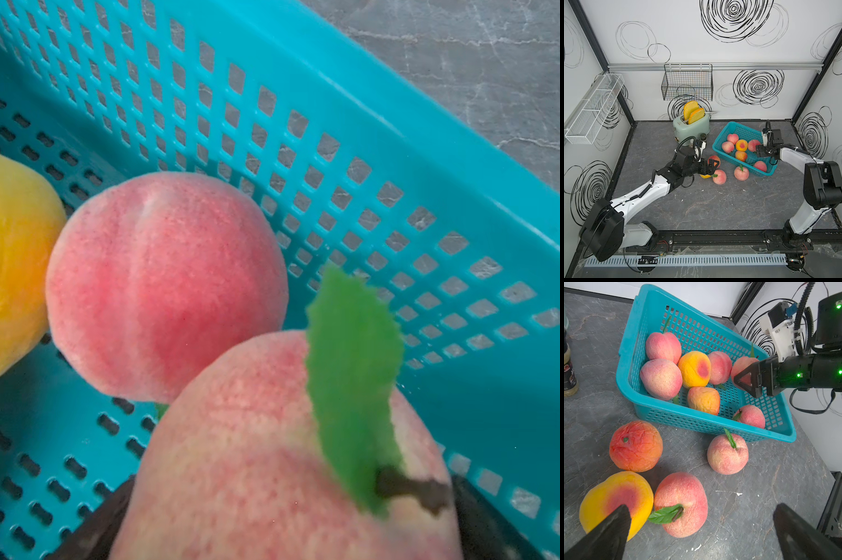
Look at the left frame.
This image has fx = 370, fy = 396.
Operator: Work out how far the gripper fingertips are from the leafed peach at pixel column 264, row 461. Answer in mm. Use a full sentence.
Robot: The gap between the jaw tips and the leafed peach at pixel column 264, row 461 is about 37 mm.
